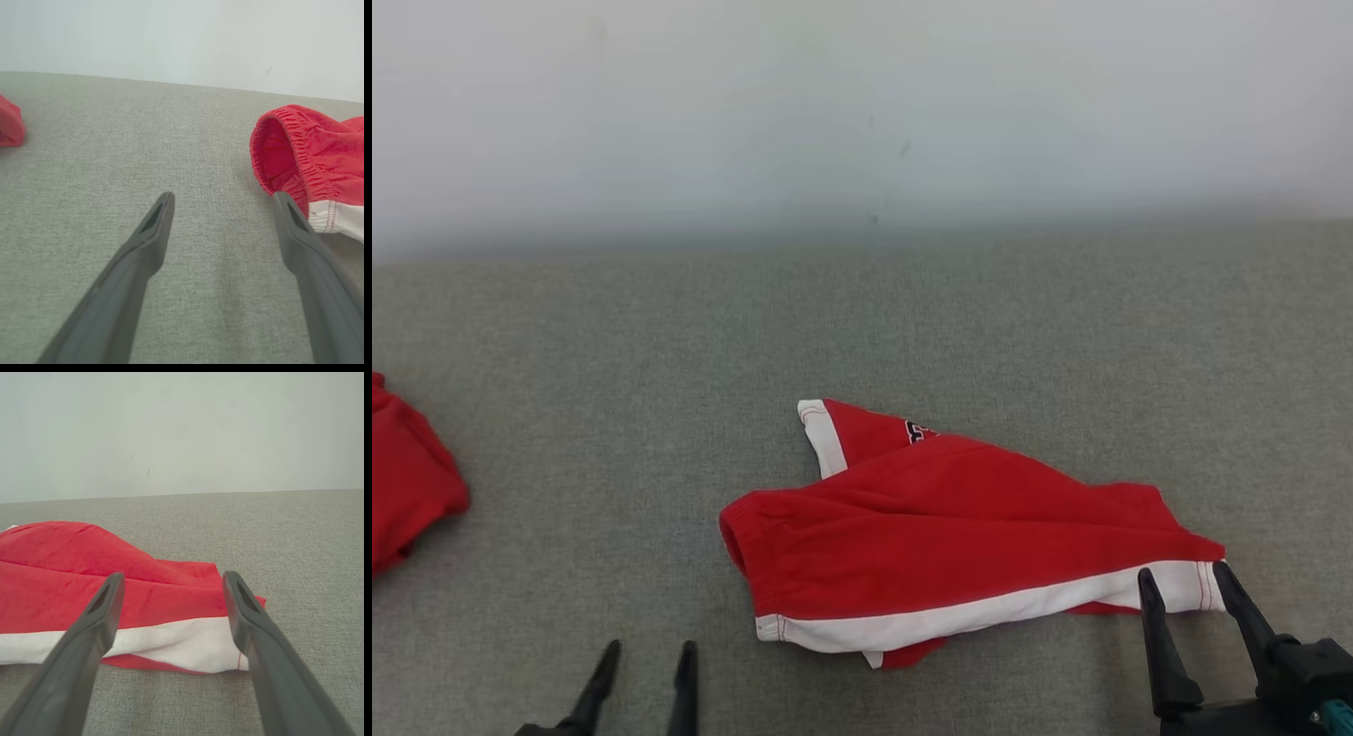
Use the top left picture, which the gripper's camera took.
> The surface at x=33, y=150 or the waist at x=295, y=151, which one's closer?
the waist at x=295, y=151
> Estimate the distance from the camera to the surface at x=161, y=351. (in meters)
around 0.128 m
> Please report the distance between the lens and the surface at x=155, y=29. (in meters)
around 0.550 m
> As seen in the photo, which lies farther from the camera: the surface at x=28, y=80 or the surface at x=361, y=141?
the surface at x=28, y=80
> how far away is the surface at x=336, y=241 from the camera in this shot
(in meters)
around 0.175 m
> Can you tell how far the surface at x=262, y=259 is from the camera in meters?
around 0.164 m
